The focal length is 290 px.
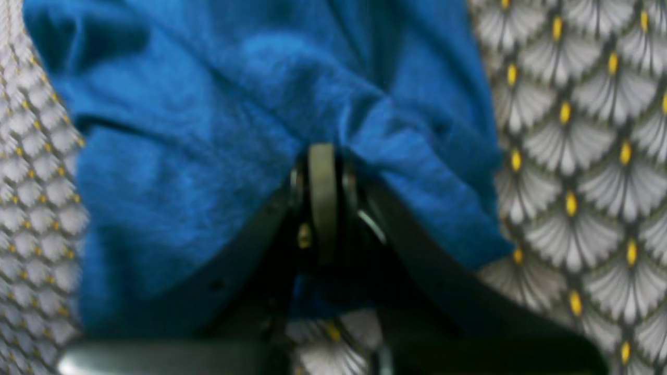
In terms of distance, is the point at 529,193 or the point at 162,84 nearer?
the point at 529,193

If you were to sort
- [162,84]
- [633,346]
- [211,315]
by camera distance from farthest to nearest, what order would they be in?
1. [162,84]
2. [633,346]
3. [211,315]

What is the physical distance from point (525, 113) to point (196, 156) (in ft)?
0.499

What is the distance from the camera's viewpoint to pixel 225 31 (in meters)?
0.137

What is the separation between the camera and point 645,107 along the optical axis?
0.361 feet

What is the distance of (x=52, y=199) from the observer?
0.683 feet

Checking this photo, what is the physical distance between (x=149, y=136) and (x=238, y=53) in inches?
2.51

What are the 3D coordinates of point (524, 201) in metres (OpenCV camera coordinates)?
(0.078, 0.005, 0.117)

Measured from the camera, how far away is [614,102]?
11.3cm

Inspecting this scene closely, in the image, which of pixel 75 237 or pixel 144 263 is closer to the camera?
pixel 144 263

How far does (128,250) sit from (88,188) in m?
0.041

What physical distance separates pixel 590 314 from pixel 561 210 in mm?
40

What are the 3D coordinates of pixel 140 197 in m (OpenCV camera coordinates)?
(-0.098, 0.005, 0.143)

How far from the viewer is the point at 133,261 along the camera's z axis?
0.442ft

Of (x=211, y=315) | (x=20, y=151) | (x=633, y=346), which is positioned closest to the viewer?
(x=211, y=315)

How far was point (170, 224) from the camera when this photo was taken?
0.456 ft

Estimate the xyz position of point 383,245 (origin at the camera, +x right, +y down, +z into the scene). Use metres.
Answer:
(0.013, 0.015, 0.074)

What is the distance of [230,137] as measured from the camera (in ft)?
0.449

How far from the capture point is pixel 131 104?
153 mm

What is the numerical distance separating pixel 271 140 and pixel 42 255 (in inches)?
8.26

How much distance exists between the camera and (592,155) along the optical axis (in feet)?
0.370

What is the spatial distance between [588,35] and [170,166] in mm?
200

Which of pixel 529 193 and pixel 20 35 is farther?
pixel 20 35
